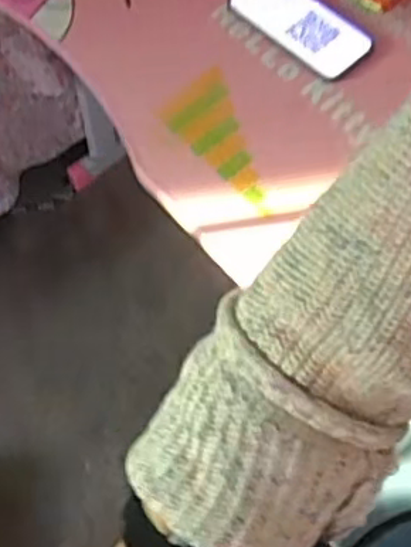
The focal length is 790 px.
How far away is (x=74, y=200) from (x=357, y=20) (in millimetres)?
761

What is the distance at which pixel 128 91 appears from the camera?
836 mm

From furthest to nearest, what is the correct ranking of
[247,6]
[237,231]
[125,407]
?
[125,407] > [247,6] > [237,231]

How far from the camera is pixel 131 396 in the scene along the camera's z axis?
52.69 inches

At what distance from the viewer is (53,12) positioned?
2.951ft

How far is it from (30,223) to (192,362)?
1160 millimetres

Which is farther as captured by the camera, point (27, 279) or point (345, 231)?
point (27, 279)

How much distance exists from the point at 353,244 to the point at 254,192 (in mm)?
512

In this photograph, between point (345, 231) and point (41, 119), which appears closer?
point (345, 231)

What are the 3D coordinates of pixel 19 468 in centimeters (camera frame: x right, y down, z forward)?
(-30.0, 31.4, 126.4)

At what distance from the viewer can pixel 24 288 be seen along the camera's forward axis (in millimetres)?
1399

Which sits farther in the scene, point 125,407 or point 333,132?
point 125,407

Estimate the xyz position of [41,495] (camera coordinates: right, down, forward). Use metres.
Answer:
(-0.259, 0.350, 1.242)

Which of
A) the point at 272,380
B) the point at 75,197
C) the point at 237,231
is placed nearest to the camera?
the point at 272,380

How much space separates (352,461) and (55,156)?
1212mm

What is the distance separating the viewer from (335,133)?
0.82 m

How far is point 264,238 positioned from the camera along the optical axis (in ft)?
2.53

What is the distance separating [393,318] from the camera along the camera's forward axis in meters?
0.28

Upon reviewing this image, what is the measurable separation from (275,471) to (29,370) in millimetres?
1071

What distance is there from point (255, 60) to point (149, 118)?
0.468ft

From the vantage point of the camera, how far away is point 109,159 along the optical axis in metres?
1.52

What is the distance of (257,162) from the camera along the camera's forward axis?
2.616 ft

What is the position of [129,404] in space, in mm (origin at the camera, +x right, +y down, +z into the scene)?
(-128, 220, 1329)
